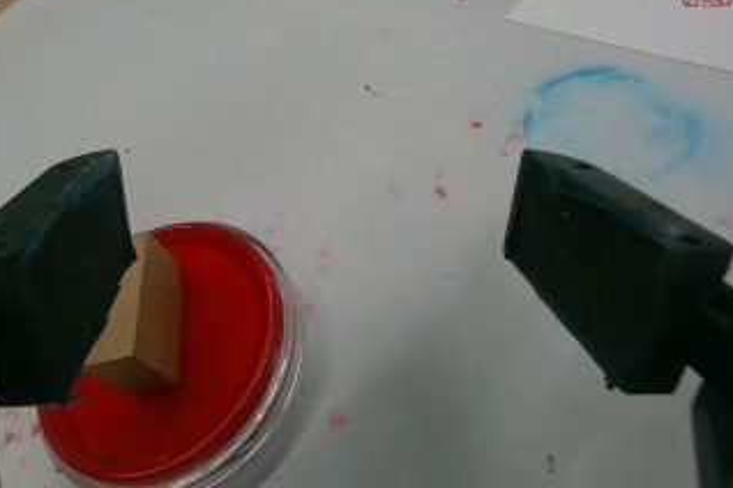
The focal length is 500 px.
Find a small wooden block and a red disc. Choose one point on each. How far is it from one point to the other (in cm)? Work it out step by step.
Small wooden block: at (134, 355), depth ≈ 11.5 cm
Red disc: at (132, 438), depth ≈ 12.7 cm
Difference across the image ≈ 2.5 cm
Depth difference = 12.7 − 11.5 = 1.2 cm
Straight-line distance = √(difference across the image² + depth difference²) = √(2.5² + 1.2²) = 2.8 cm
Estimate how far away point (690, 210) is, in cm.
12.9
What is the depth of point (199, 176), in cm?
19.5
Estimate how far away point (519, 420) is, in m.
0.114
